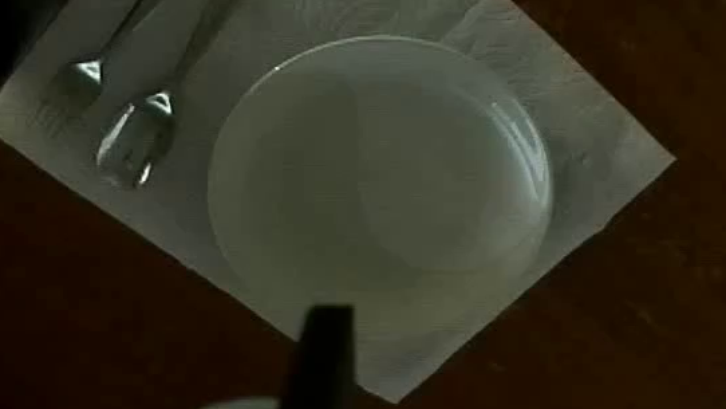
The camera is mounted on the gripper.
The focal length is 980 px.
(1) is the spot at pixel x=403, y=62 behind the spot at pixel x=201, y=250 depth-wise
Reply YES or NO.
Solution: NO.
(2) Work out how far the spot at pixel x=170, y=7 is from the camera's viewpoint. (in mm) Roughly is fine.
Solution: Around 588 mm.
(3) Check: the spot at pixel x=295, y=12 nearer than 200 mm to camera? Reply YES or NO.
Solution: NO.
